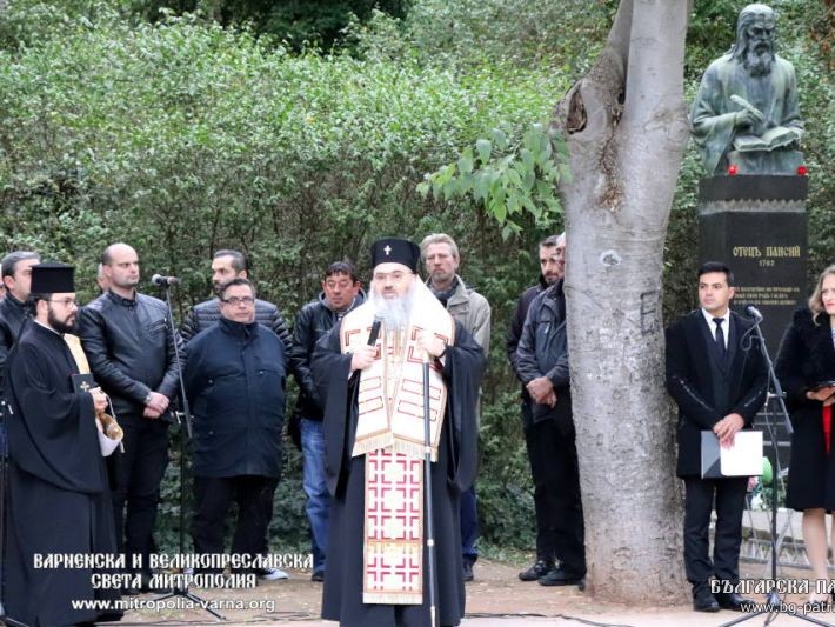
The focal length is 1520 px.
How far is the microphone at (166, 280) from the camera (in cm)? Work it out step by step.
Edge pixels: (151, 278), (178, 283)
Real size across the line of sight ≈ 17.3 cm
Size in pixels = sqrt((178 - 151)^2 + (283 - 278)^2) = 27 px
Distance from the camera = focal length * real size / size in pixels = 1520 * 17.3 / 27 = 973.9 cm
